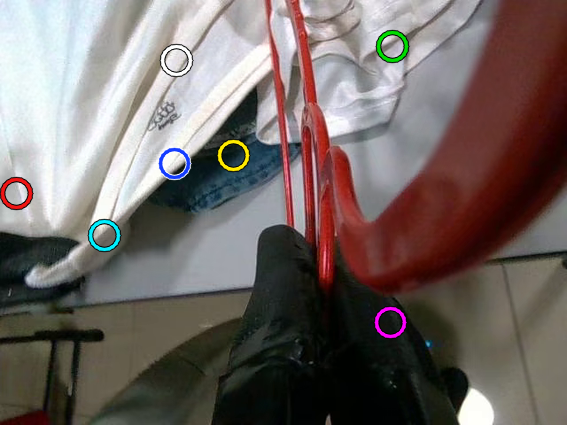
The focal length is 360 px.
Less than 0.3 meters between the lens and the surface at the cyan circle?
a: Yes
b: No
a
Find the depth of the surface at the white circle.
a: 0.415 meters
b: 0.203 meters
b
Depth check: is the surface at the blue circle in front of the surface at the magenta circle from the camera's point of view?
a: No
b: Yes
a
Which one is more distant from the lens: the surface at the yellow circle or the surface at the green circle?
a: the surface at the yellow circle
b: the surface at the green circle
a
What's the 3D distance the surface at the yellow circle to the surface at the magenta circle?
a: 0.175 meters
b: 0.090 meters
a
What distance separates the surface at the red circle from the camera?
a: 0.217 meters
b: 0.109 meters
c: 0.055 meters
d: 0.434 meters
a
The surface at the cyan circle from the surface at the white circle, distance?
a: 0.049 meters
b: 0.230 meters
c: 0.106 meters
c
